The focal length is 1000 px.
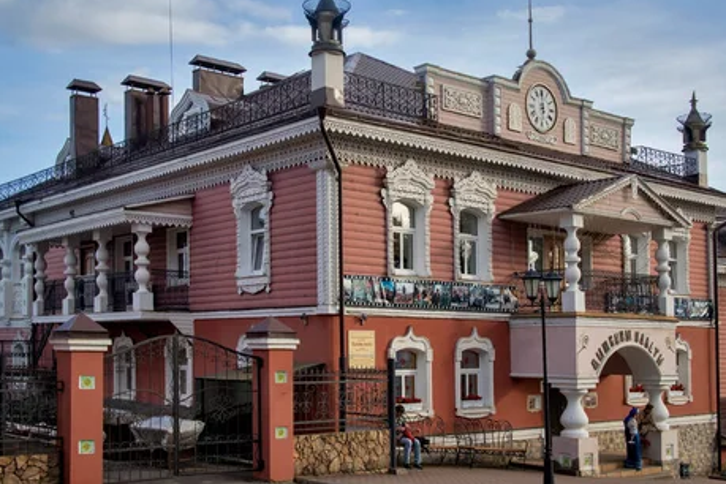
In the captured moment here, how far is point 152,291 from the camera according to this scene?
24.1 metres

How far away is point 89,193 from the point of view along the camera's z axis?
87.1 ft

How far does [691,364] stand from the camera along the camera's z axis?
27311 millimetres

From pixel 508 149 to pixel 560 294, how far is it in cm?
345

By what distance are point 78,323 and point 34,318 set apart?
13.8 metres

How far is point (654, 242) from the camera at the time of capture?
26.6 metres

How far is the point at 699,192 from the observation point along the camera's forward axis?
1083 inches

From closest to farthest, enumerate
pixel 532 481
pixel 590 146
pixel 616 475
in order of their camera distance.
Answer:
pixel 532 481
pixel 616 475
pixel 590 146

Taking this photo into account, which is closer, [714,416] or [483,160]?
[483,160]

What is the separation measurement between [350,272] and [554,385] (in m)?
5.12

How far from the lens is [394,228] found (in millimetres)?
20722

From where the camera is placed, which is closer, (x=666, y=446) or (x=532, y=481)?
(x=532, y=481)

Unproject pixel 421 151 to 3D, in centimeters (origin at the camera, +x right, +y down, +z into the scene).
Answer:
(123, -192, 2098)

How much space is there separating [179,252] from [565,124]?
9.99 metres

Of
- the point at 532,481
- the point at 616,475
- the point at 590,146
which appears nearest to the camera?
the point at 532,481

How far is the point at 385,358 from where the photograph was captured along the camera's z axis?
791 inches

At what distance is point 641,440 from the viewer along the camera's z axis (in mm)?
23210

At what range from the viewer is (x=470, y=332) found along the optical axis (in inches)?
849

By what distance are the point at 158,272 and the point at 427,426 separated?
7.65m

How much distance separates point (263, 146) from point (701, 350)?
47.4ft

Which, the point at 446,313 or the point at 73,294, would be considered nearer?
the point at 446,313

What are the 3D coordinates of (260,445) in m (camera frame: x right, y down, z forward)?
(-1.68, 3.33, 16.45)

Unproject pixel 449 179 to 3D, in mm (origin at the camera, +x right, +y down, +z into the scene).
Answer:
(1890, -1357, 21620)
